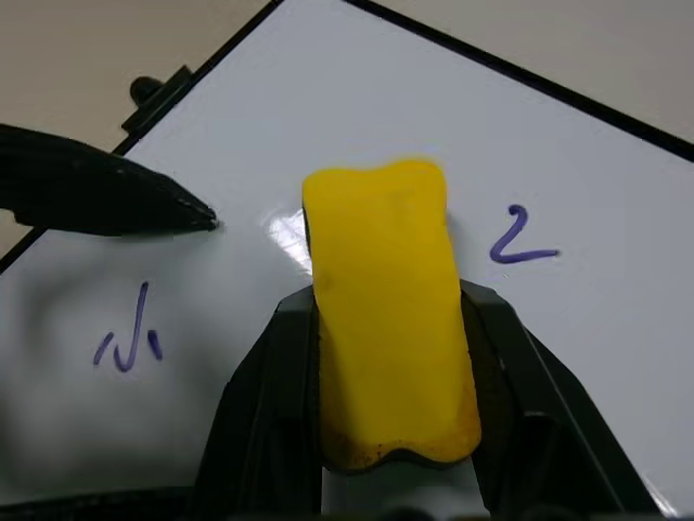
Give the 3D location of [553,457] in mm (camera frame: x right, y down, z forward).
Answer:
(31, 29, 63)

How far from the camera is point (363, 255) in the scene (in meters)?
0.092

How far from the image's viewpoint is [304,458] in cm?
6.5

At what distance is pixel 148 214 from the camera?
12.2cm

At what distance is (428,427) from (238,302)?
0.071 metres

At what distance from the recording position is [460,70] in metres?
0.140

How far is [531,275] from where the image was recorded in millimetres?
111

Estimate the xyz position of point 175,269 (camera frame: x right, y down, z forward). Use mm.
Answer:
(-53, 3, 135)

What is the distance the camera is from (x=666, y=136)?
12.0 cm

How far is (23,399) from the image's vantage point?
0.130 metres

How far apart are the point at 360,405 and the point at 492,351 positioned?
1.02 inches

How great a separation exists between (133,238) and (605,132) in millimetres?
150

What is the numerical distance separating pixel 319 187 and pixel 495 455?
6.5 cm

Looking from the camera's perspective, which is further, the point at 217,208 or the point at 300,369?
the point at 217,208

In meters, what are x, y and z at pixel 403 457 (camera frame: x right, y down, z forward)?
(0.011, 0.036, 0.078)

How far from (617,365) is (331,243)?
7.3cm

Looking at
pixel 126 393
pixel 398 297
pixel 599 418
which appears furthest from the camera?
pixel 126 393

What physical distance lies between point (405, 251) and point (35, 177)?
0.095 m

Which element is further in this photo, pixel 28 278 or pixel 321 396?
pixel 28 278

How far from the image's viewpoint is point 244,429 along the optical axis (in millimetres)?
61

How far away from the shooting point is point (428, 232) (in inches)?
3.73

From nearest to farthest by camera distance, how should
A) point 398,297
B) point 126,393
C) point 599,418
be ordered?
point 599,418 < point 398,297 < point 126,393

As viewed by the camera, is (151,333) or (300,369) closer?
(300,369)
